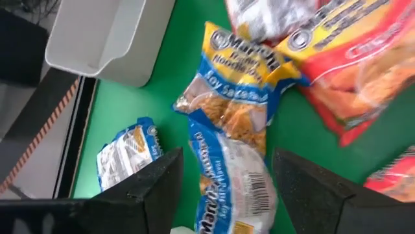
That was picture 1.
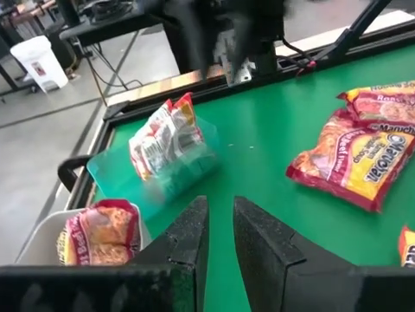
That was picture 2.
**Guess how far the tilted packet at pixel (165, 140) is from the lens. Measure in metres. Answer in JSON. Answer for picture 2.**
{"answer_m": 0.38}

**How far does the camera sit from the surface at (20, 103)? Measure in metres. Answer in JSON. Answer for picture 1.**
{"answer_m": 2.14}

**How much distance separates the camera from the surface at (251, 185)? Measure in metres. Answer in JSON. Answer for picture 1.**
{"answer_m": 0.18}

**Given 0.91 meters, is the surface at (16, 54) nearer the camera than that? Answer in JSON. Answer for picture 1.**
{"answer": false}

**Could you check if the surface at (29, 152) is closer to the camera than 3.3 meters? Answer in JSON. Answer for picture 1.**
{"answer": true}

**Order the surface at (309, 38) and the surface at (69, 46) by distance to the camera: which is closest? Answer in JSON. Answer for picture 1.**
{"answer": "surface at (309, 38)"}

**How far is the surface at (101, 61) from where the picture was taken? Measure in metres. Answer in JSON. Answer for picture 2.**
{"answer_m": 3.81}

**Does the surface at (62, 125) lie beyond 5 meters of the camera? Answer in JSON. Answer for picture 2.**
{"answer": false}

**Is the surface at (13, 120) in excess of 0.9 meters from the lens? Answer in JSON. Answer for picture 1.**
{"answer": true}

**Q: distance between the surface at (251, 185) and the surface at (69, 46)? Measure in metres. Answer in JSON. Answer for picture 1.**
{"answer_m": 0.33}

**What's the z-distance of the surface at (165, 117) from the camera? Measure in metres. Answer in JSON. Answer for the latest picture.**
{"answer_m": 0.43}

